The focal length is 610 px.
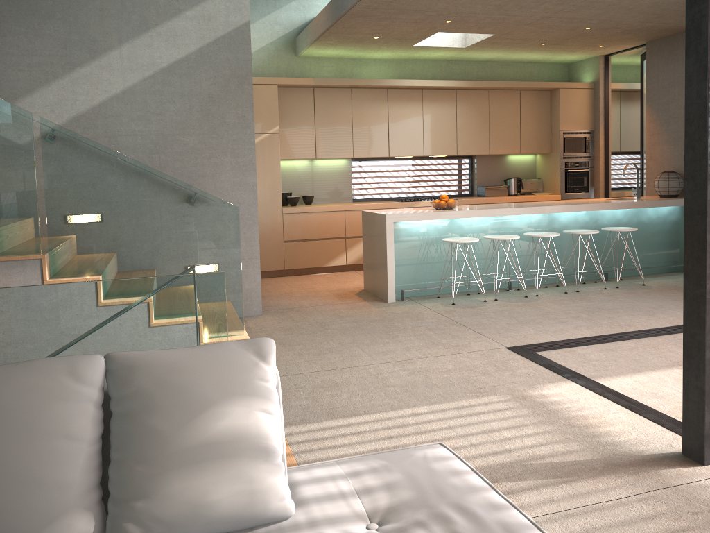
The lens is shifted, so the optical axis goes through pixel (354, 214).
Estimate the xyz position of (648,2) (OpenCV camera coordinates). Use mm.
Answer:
(2957, -2139, 6170)

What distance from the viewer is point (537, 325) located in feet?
17.0

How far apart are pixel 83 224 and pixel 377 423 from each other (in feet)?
7.80

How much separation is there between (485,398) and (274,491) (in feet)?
7.14

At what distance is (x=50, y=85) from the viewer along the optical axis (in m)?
5.22

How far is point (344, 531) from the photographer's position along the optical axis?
1.63m

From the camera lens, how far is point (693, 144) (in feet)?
8.78

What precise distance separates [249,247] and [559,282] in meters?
3.60

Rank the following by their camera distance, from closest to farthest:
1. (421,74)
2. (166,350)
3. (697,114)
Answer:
(166,350) < (697,114) < (421,74)

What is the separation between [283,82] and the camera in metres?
7.84

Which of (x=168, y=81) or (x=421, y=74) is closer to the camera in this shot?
(x=168, y=81)

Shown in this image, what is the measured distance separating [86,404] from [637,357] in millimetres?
3860

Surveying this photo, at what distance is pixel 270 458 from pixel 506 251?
5487mm

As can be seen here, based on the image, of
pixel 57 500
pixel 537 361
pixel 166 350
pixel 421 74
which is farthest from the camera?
pixel 421 74

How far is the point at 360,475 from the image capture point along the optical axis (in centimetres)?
192

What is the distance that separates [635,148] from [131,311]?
30.6ft

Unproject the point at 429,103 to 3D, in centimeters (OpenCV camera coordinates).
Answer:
(106, -158, 869)

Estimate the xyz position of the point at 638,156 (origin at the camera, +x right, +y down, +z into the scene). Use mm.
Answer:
(4837, -998, 10463)

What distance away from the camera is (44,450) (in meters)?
1.52

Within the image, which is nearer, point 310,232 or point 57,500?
point 57,500

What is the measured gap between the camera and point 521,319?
5.39 metres

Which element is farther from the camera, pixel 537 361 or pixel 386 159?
pixel 386 159

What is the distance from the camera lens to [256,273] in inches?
230
